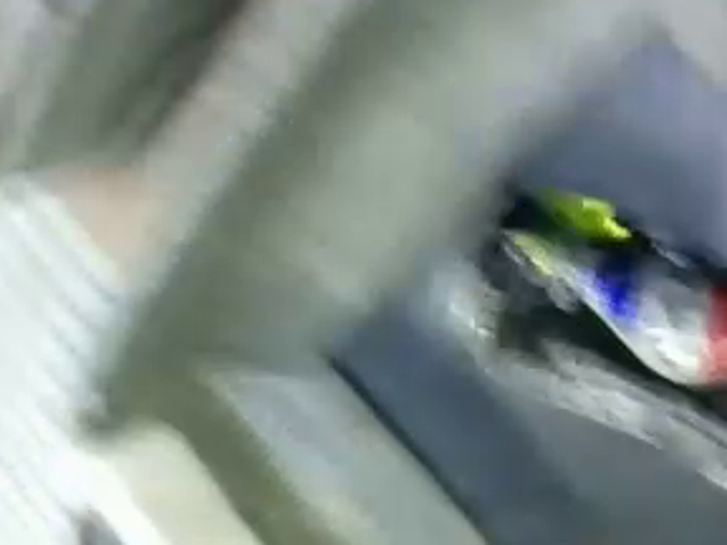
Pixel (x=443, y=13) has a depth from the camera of 24.1 cm.
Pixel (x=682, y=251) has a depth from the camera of 26.1 cm.
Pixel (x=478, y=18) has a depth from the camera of 24.5 cm.
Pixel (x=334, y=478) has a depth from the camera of 32.2 cm.
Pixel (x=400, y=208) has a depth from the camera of 28.6 cm.
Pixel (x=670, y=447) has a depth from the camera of 27.7 cm.
